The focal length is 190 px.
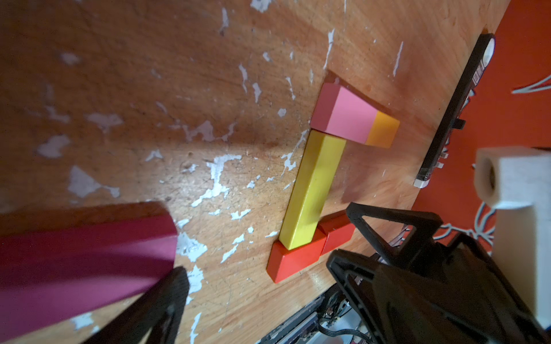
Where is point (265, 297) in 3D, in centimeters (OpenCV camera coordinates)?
(-1.2, 11.7, 18.4)

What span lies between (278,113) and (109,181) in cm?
8.4

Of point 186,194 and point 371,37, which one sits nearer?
point 186,194

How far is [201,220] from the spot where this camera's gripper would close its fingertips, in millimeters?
50

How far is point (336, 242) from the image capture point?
211mm

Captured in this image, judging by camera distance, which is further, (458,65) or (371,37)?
(458,65)

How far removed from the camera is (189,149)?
8.9 cm

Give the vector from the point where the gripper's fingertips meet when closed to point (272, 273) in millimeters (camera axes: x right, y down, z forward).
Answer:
(-5, 33, 65)

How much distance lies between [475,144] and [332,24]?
0.57 metres

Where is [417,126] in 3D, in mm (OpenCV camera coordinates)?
(208, -56, 288)

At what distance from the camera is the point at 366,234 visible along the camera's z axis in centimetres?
20.4

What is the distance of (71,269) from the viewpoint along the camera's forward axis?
6.5cm

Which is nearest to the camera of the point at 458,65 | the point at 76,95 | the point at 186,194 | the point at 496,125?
the point at 76,95

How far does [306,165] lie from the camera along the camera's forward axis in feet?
0.46

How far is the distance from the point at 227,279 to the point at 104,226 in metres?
0.09

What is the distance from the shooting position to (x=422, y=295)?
0.406 feet

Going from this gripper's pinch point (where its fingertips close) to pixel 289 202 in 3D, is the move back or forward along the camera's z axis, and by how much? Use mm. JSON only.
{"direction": "forward", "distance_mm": 56}

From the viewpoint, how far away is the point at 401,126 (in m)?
0.24

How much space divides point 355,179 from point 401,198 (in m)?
0.23

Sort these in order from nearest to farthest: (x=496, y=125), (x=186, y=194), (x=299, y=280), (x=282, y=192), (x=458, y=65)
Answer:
(x=186, y=194)
(x=282, y=192)
(x=299, y=280)
(x=458, y=65)
(x=496, y=125)

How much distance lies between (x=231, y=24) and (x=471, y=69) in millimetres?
441

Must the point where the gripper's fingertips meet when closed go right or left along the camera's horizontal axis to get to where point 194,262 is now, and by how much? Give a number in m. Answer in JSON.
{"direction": "left", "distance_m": 0.050}

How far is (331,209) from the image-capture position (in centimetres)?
20.5

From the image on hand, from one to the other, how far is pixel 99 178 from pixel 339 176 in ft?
0.57

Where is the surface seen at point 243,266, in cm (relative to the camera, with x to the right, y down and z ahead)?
(-2.6, 7.0, 14.5)

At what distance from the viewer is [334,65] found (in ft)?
0.42

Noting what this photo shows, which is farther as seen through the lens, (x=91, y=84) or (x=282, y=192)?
(x=282, y=192)
